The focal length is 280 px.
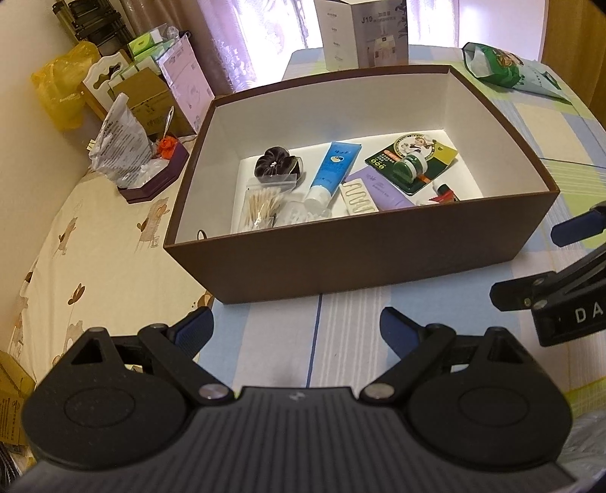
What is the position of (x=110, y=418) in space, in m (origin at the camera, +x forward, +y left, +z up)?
(0.042, 0.041, -0.039)

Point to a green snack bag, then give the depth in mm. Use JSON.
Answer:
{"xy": [503, 68], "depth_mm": 392}

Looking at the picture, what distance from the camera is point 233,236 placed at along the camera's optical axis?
20.2 cm

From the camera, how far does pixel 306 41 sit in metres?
1.309

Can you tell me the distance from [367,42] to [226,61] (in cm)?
139.6

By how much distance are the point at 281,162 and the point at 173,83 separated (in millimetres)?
905

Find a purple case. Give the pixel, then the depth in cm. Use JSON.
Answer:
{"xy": [155, 178], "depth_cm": 88.0}

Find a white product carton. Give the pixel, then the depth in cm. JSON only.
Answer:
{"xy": [365, 34], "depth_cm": 40.1}

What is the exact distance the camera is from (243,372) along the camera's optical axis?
0.862 ft

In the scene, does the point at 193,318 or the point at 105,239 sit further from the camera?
the point at 105,239

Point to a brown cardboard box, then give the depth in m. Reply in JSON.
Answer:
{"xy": [360, 261], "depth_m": 0.239}

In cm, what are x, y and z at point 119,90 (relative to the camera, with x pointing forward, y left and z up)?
(85.6, 72.0, 61.1)

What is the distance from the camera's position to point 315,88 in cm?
34.2

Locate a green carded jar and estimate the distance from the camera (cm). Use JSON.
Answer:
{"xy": [410, 164], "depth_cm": 32.6}

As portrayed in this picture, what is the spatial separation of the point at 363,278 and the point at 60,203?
62.45 inches

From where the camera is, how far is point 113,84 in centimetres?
84.6

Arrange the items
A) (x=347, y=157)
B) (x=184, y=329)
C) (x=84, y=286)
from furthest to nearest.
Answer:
1. (x=84, y=286)
2. (x=347, y=157)
3. (x=184, y=329)

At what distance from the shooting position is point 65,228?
3.288 feet

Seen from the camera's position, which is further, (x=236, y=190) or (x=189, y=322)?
(x=236, y=190)

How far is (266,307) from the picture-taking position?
0.977 feet

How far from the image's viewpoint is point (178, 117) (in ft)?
3.343

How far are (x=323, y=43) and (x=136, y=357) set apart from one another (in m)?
0.647

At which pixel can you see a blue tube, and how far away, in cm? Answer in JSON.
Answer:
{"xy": [333, 167], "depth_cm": 36.4}
